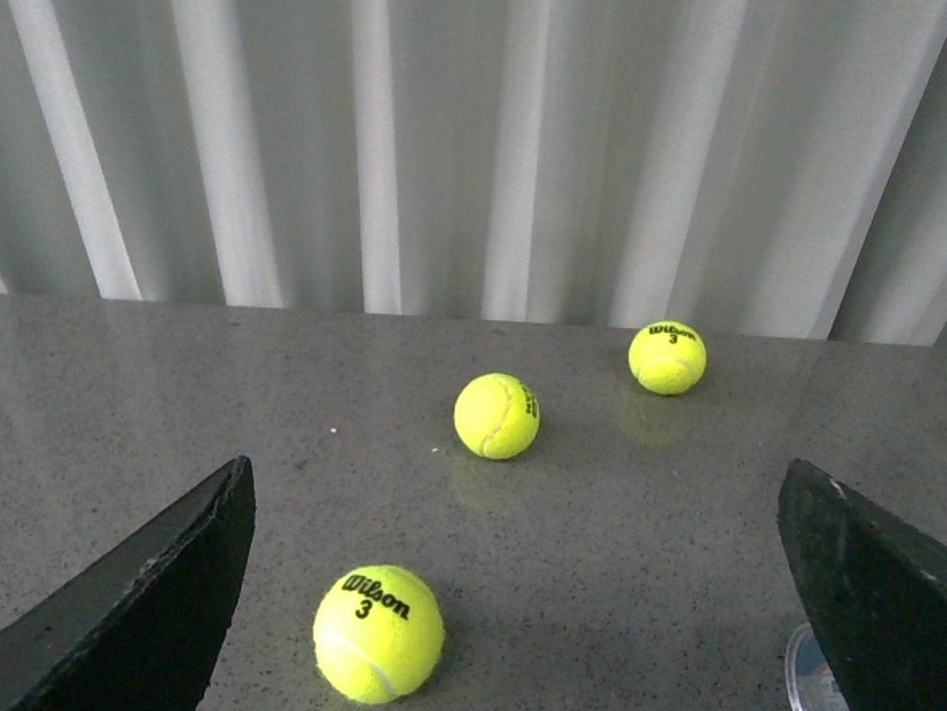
<question>I need to point straight at the tennis ball at <377, 621>. How much left/right, how much up/down? Round it. Don't use digits.</question>
<answer>five centimetres to the left and twenty-one centimetres down</answer>
<question>Looking down the gripper's axis, how far ahead of the tips is the tennis ball at <377, 621>? Round it. Don't use digits.</question>
<answer>thirteen centimetres</answer>
